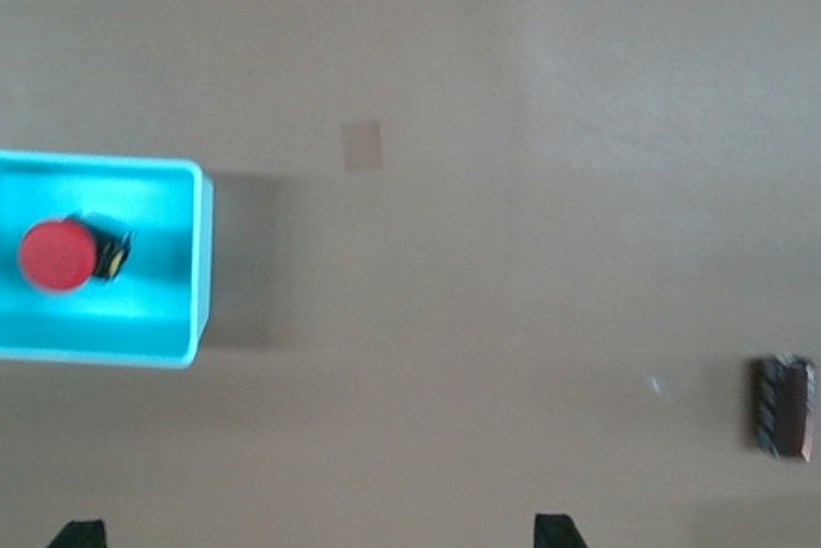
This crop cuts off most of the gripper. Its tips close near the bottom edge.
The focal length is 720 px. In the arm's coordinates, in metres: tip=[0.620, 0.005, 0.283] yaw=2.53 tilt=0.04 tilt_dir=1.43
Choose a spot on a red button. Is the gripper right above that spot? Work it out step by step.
Red button: at (56, 258)
Where the gripper would land: (346, 303)
Gap right in the picture ≈ -0.146 m
Gap up in the picture ≈ 0.041 m
Picture right, in the arm's axes = (cos(yaw), sin(yaw)) = (cos(2.53), sin(2.53)) = (-0.819, 0.574)
Picture up, in the arm's axes = (-sin(yaw), cos(yaw)) = (-0.574, -0.819)
Move = gap right * picture right + gap up * picture up = -0.146 * (-0.819, 0.574) + 0.041 * (-0.574, -0.819) = (0.096, -0.117) m
Goal = tip + move = (0.620, 0.005) + (0.096, -0.117) = (0.716, -0.112) m
Distance to move = sqrt(0.096^2 + (-0.117)^2) = 0.151 m
Lined up (within 0.02 m)? 0.151 >= 0.02, so no
